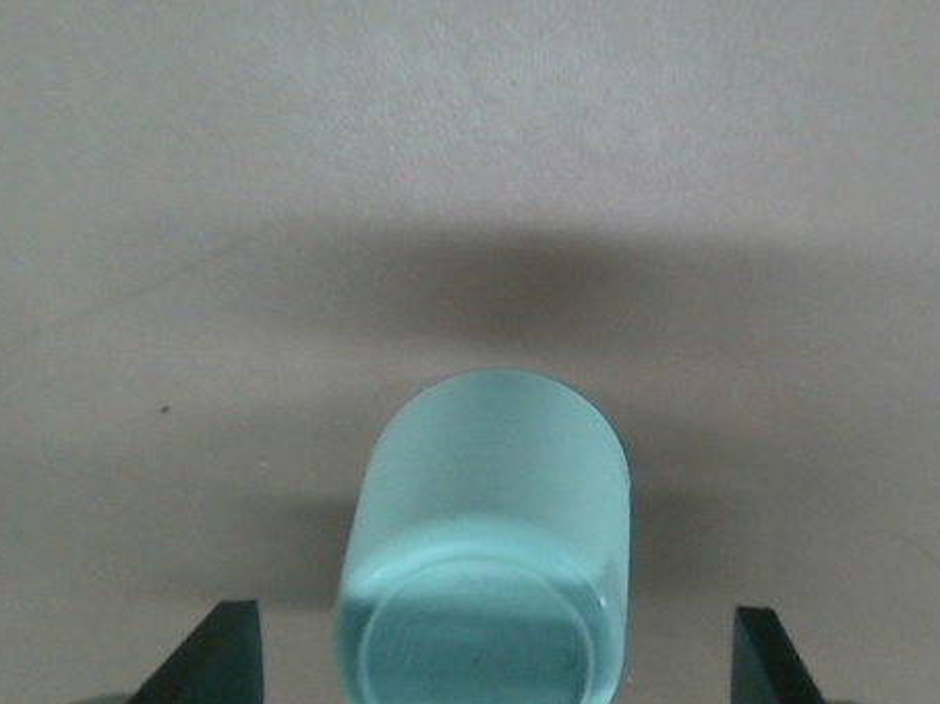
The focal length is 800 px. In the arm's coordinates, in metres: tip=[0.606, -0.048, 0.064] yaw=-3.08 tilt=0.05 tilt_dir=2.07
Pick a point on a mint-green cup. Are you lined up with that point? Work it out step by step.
Mint-green cup: at (487, 634)
Where the gripper would land: (505, 626)
Gap right in the picture ≈ -0.003 m
Gap up in the picture ≈ 0.005 m
Picture right, in the arm's axes = (cos(yaw), sin(yaw)) = (cos(-3.08), sin(-3.08)) = (-0.998, -0.062)
Picture up, in the arm's axes = (-sin(yaw), cos(yaw)) = (0.062, -0.998)
Move = gap right * picture right + gap up * picture up = -0.003 * (-0.998, -0.062) + 0.005 * (0.062, -0.998) = (0.003, -0.005) m
Goal = tip + move = (0.606, -0.048) + (0.003, -0.005) = (0.609, -0.053) m
Distance to move = sqrt(0.003^2 + (-0.005)^2) = 0.006 m
Lined up (within 0.02 m)? 0.006 < 0.02, so yes
